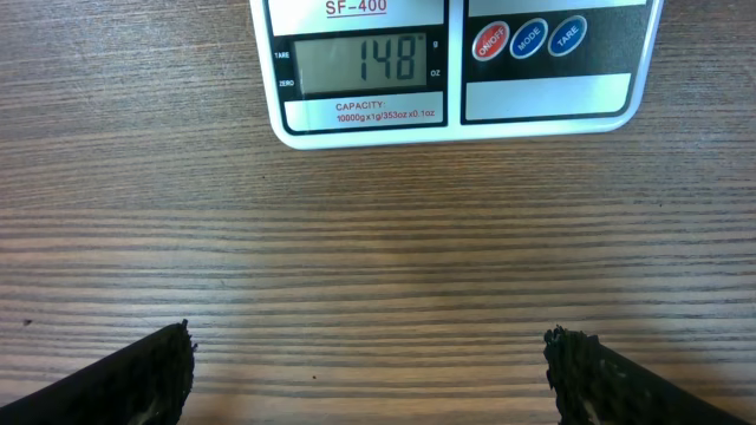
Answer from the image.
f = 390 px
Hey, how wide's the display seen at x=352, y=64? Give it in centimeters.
1.9
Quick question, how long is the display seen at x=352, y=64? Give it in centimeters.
5.0
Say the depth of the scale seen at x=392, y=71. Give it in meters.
0.151
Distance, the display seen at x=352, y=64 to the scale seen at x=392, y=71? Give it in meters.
0.016
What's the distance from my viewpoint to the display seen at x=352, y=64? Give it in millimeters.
150
